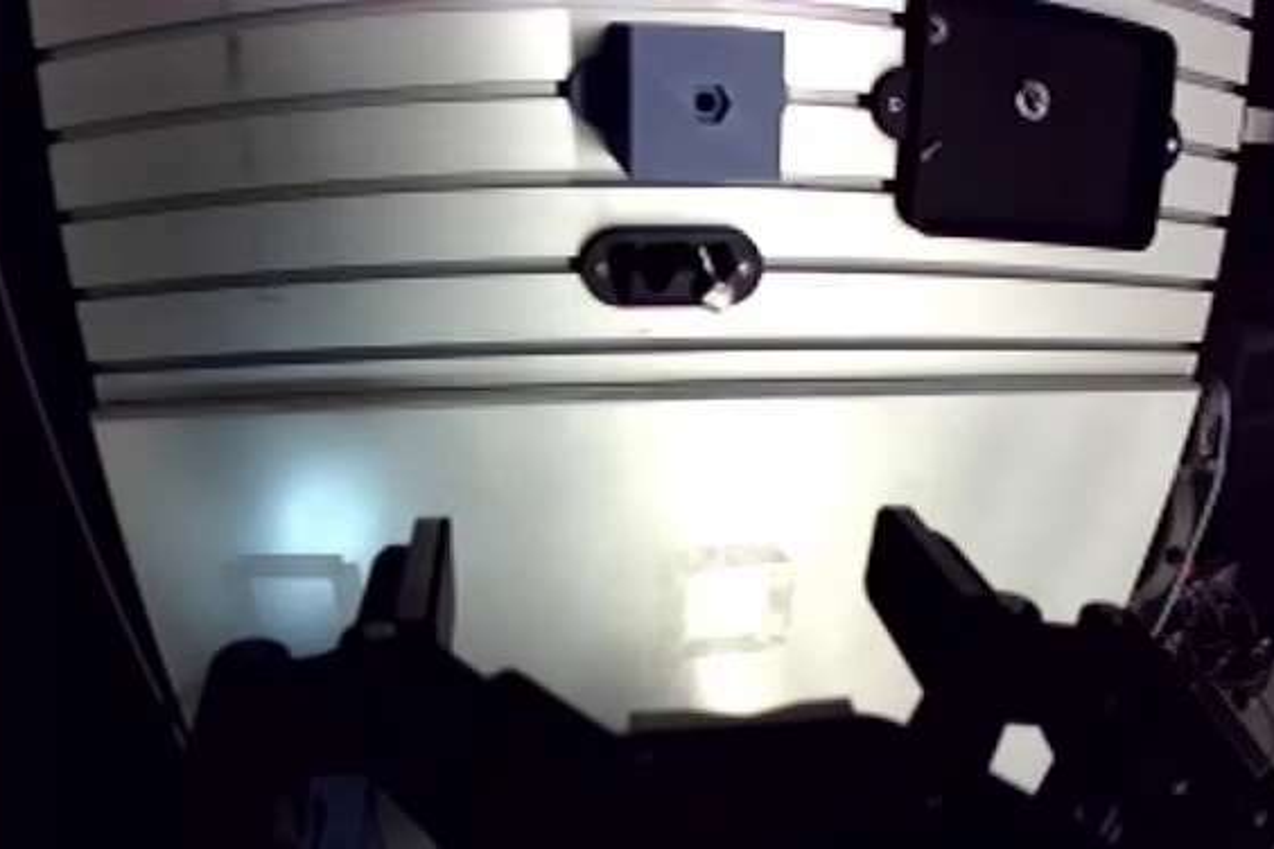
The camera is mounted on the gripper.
Q1. Which of the table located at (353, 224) and the blue block is at the greater distance from the camera? Format: JSON
A1. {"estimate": "table"}

Q2. how long is the small black holder
Measure in cm. A rough figure will do. Format: JSON
A2. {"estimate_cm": 11}

Q3. How broad is the small black holder? Measure in cm. A rough figure will do. Format: JSON
A3. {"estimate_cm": 4}

Q4. How far off is the black tray located at (1074, 168) from the blue block located at (656, 138)? Measure in cm. A rough figure will do. Format: JSON
A4. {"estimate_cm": 30}

